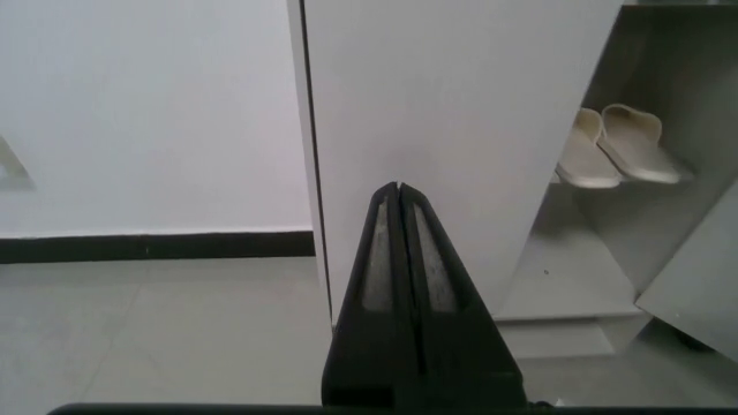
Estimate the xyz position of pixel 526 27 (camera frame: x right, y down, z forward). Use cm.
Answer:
(11.2, -13.0, 26.7)

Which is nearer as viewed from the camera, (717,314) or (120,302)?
(717,314)

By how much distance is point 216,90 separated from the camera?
545 millimetres

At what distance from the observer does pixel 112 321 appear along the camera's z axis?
0.661m

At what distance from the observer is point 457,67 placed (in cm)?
28.1

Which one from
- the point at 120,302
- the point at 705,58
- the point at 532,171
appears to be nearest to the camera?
the point at 532,171

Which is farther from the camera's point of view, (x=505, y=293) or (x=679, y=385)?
(x=679, y=385)

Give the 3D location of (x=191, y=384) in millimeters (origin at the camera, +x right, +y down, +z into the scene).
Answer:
(-274, 271, 586)

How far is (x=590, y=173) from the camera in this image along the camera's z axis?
1.387 ft

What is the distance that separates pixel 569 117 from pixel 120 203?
70.9cm

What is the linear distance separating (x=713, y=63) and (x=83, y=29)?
0.767 m

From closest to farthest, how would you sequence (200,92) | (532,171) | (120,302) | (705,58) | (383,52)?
(383,52)
(532,171)
(705,58)
(200,92)
(120,302)

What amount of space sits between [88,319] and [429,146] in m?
0.690

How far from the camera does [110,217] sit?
0.690 m

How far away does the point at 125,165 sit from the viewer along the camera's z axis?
621 millimetres

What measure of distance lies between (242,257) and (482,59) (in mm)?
613

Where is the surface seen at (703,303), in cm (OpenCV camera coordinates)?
(42.0, 11.7, 46.9)

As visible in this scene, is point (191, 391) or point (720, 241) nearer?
point (720, 241)

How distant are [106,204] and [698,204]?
88.9cm

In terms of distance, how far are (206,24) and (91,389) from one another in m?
0.571

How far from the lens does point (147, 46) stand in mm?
505

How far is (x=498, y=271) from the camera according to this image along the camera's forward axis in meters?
0.448

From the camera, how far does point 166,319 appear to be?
66.1 cm
